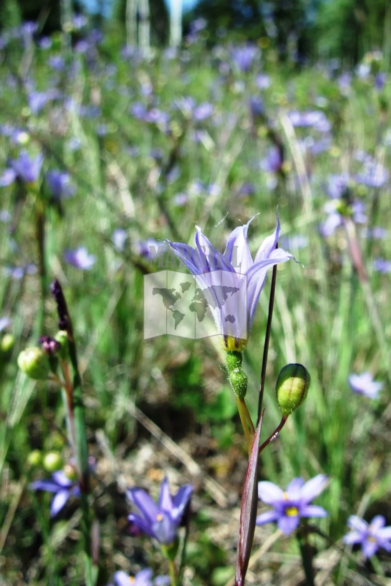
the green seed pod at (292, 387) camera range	10.8 centimeters
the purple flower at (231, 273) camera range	10.8 centimeters
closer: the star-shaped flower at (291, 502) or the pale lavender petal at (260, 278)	the pale lavender petal
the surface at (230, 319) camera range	10.9 centimeters
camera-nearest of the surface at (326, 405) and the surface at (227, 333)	the surface at (227, 333)
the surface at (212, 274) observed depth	10.7 centimeters
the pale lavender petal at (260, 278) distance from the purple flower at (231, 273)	0.4 centimeters
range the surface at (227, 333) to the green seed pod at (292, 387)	1.2 centimeters
